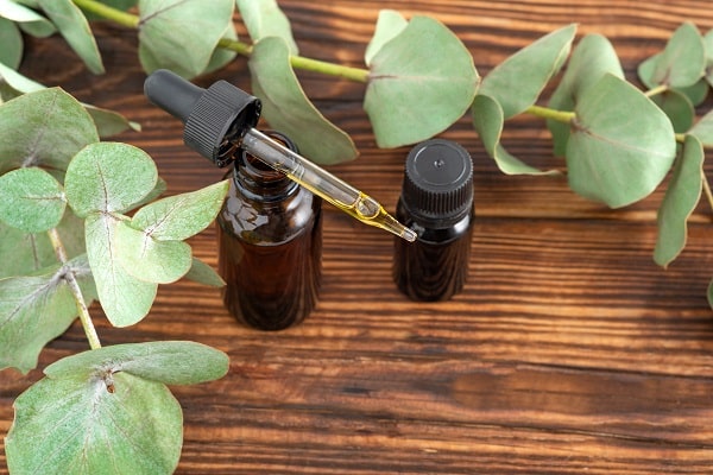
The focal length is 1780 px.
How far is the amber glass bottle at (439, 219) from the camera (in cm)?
57.7
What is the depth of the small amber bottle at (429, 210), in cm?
57.7
